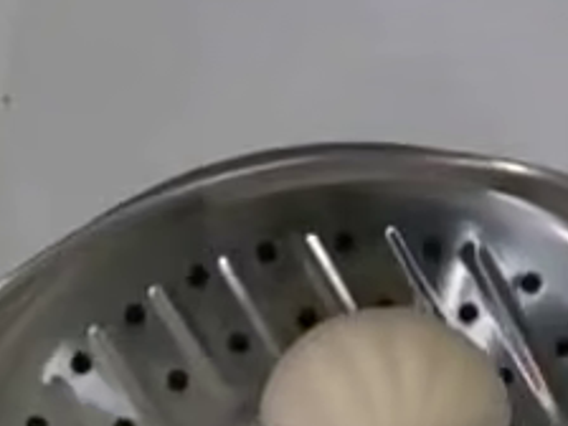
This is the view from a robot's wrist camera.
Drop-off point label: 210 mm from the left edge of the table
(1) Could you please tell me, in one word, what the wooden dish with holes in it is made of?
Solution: Metal
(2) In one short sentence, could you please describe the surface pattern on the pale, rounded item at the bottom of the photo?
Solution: It has soft pleats running down its sides.
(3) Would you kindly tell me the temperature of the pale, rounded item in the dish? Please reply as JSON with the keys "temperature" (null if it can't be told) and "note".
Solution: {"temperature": null, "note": "The photo can't show how hot or cold it is."}
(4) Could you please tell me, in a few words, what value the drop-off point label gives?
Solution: 210 mm from the left edge
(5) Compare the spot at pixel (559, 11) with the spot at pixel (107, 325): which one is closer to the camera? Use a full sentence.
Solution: Comparing how far the spot at pixel (559, 11) and the spot at pixel (107, 325) are from the camera, the nearer is the spot at pixel (107, 325).
